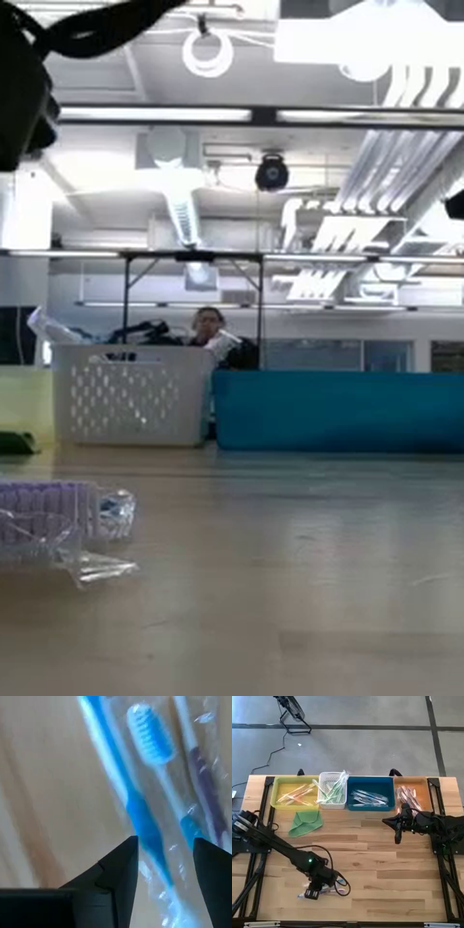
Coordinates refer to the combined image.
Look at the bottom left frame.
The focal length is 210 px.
- What vertical correction in the tool frame aligns the tool tip with the blue handle at pixel [145, 818]? Answer in a sentence.
- The blue handle at pixel [145, 818] is 12 millimeters up.
- What vertical correction in the tool frame aligns the tool tip with the purple brush at pixel [204, 772]? Answer in a sentence.
- The purple brush at pixel [204, 772] is 37 millimeters up.
- What's the along-axis gap between the gripper tips and the purple brush at pixel [204, 772]? Tell me briefly.
- Approximately 24 millimeters.
- Along the approach vector, what's the offset from the TCP to the blue handle at pixel [145, 818]? Answer in a sentence.
- The blue handle at pixel [145, 818] is 14 millimeters ahead.
- Estimate how far the purple brush at pixel [204, 772] sits to the left or right of the gripper tips. Tell me briefly.
- About 23 millimeters to the right, I think.
- how far is the blue handle at pixel [145, 818] off the gripper centerline, left or right? Tell me briefly.
- About 11 millimeters to the left, I think.
